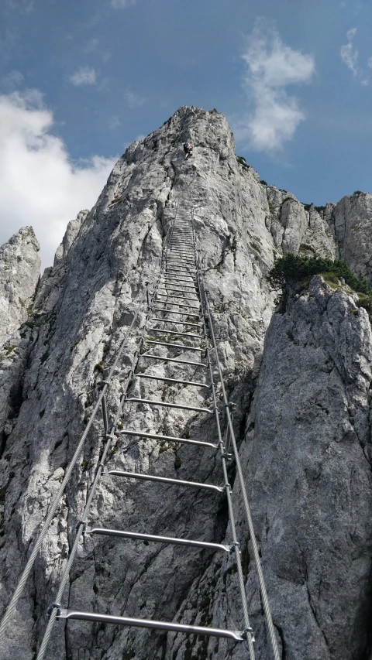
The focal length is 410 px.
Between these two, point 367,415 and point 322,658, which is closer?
point 322,658

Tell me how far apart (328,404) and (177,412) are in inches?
283

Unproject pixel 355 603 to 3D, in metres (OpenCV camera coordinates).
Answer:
(4.46, 7.23, 10.69)

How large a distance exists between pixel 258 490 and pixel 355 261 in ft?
138

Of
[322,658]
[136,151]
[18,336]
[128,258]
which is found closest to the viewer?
[322,658]

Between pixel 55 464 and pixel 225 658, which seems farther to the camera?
pixel 55 464

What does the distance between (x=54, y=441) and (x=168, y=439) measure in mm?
10850

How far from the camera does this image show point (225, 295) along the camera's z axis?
26141 millimetres

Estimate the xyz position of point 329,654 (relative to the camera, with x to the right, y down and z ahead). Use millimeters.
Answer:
(3554, 8027, 10023)

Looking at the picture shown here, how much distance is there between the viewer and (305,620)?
10578mm

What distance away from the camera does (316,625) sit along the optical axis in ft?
34.2

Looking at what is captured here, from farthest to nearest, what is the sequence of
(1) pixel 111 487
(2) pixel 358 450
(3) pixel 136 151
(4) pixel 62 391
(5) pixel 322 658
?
(3) pixel 136 151 → (4) pixel 62 391 → (1) pixel 111 487 → (2) pixel 358 450 → (5) pixel 322 658

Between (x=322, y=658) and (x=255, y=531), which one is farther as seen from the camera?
(x=255, y=531)

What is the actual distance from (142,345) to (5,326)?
102 ft

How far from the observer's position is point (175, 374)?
20.8 m

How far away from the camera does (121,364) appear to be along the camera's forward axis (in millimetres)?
21172

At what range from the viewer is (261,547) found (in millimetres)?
12734

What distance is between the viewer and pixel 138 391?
782 inches

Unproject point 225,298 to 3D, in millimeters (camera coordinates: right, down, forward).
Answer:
(2547, -2028, 25875)

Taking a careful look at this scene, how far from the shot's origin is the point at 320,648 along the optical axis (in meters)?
10.1

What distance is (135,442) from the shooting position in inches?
704

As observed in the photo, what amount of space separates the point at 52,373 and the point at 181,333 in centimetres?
1147

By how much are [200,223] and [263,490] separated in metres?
24.5
